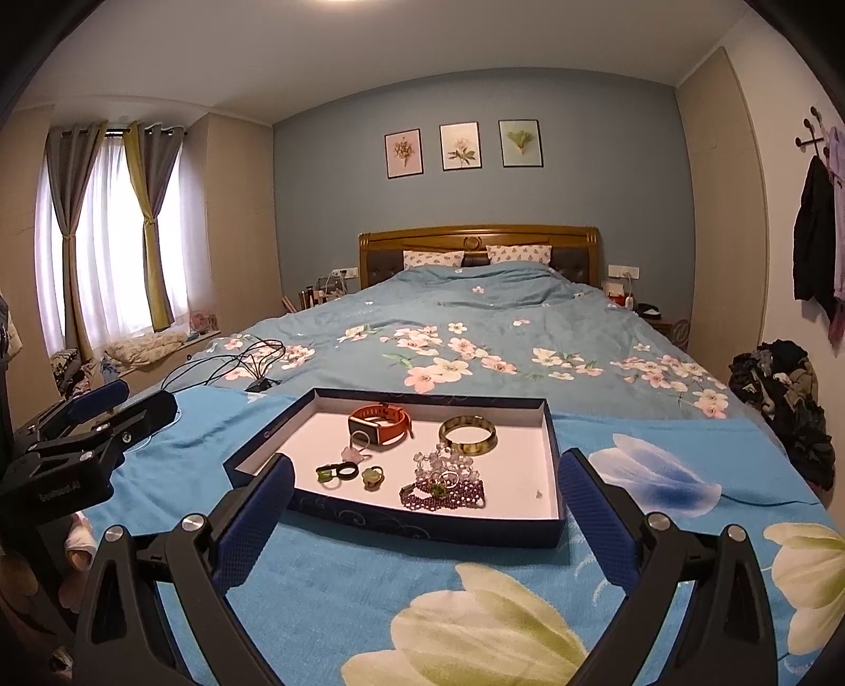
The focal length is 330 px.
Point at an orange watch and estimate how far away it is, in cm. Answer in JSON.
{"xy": [397, 427], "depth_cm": 34.7}
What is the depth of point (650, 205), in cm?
173.6
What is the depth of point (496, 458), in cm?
30.9
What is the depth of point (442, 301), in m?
1.41
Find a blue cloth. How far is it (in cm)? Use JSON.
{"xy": [324, 591], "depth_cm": 17.4}
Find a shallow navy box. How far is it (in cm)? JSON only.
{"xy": [529, 520], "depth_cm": 19.1}
